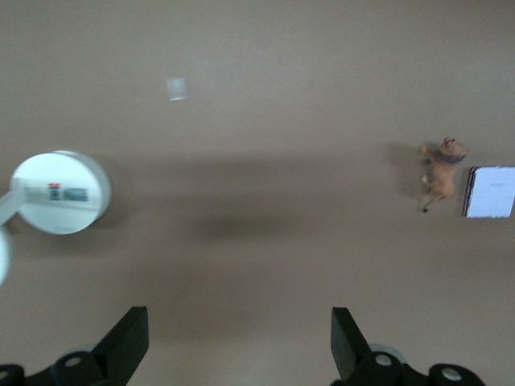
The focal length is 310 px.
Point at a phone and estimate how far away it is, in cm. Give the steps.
Pixel: (488, 192)
Endpoints: (488, 166), (488, 218)
Size in the image = 218 - 166 = 52 px
Physical size ~ 9.0 cm
Distance from the camera = focal length * physical size / size in the image = 310 * 9.0 / 52 = 53.7 cm
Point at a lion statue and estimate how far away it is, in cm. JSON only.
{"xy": [441, 168], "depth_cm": 45.0}
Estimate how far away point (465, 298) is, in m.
0.58
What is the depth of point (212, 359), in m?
0.57
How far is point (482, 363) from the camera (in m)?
0.62
